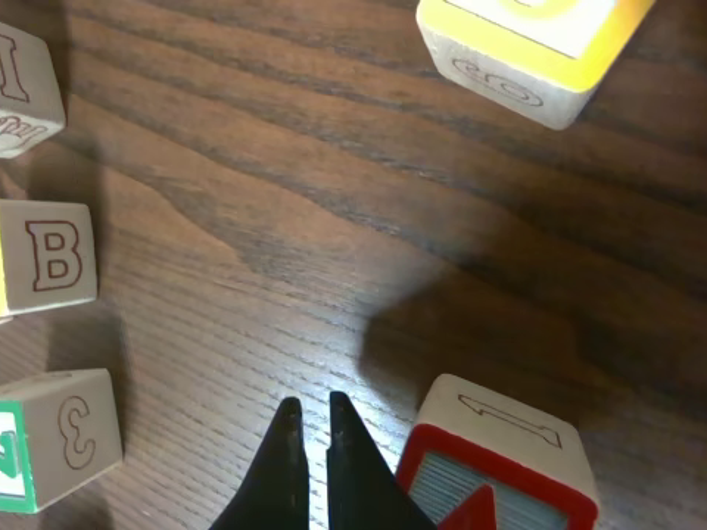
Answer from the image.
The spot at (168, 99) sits 127 mm from the camera.
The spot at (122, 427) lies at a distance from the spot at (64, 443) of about 20 mm.
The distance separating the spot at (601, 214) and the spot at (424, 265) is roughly 36 mm.
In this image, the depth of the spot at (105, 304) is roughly 139 mm.
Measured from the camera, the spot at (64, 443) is 122 mm away.
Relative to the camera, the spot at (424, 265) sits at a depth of 109 mm.
